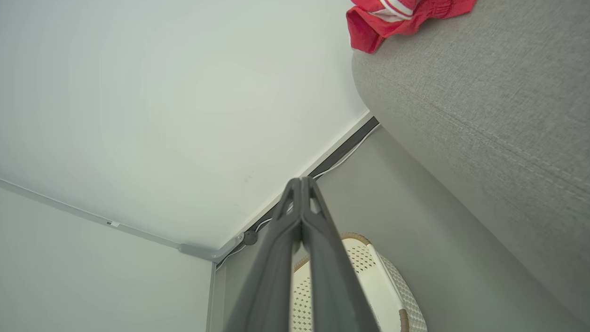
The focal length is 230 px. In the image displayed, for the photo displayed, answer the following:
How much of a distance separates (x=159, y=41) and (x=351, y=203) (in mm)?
567

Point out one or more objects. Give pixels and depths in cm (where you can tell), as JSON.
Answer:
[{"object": "basket", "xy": [388, 289]}, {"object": "seat", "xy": [486, 115], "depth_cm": 17.3}, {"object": "clothing", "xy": [397, 16], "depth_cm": 23.8}]

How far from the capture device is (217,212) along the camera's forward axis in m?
0.779

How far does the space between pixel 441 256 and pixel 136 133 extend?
71.1cm

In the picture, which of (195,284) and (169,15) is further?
(195,284)

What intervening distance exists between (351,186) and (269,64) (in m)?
0.372

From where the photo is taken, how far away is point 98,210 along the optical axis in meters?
0.687

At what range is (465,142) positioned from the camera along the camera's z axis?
0.633ft

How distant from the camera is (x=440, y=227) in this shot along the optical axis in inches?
16.72

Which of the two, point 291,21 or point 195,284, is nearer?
point 291,21

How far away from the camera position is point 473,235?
14.97 inches

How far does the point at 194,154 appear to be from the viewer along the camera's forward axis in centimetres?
64.3

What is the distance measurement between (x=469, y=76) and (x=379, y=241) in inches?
15.35

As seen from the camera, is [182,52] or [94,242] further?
[94,242]

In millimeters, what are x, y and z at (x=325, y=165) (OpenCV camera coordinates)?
(95, -2, 728)

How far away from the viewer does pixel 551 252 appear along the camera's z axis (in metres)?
0.156

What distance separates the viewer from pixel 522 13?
164 mm

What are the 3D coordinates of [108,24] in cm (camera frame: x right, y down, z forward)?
(-36.1, -27.4, 43.8)
